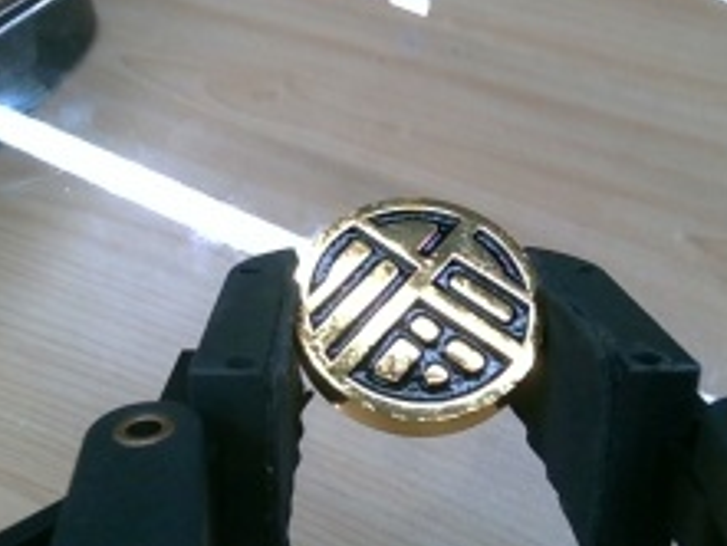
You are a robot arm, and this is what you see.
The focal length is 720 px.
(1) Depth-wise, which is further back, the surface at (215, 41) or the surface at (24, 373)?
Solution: surface at (215, 41)
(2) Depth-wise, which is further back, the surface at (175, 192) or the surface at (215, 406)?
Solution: surface at (175, 192)
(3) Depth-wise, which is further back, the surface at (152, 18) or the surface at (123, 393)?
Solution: surface at (152, 18)
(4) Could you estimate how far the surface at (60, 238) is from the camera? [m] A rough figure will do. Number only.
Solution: 0.23
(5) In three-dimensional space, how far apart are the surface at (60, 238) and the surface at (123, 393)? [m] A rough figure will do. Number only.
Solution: 0.06
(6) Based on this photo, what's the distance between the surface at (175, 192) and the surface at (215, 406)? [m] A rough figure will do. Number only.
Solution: 0.18
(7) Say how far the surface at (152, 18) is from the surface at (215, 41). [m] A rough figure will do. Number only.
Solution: 0.03
